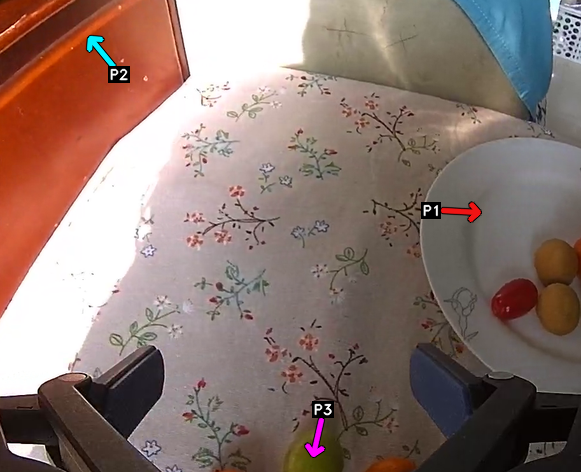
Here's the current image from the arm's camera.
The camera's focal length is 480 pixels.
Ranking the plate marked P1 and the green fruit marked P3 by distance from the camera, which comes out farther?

the plate

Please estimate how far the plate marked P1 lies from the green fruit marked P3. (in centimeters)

18.6 cm

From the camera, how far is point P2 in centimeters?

29.3 cm

